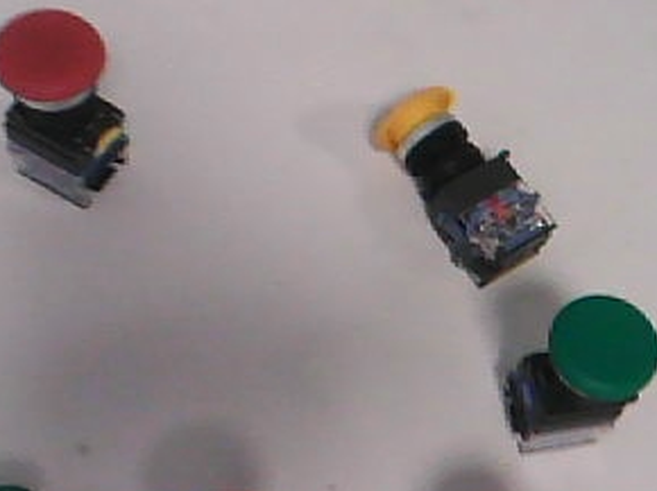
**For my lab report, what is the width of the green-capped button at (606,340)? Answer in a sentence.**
A gripper closing on the green-capped button at (606,340) needs an opening of about 37 millimetres.

